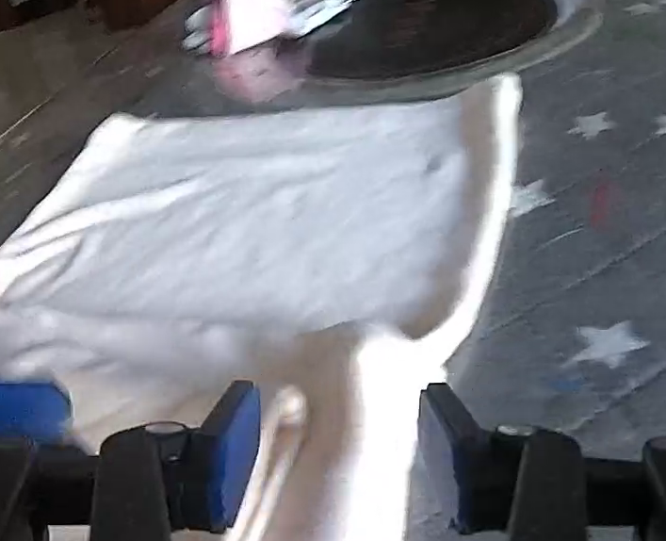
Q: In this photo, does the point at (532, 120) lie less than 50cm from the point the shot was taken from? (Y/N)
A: Y.
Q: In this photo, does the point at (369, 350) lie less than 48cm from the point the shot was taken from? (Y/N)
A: Y.
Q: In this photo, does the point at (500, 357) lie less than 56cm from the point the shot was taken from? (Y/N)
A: Y.
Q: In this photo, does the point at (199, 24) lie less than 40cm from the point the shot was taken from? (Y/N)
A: N.
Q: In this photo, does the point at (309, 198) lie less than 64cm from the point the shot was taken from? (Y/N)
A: Y.
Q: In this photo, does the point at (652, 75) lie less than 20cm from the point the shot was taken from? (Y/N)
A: N.
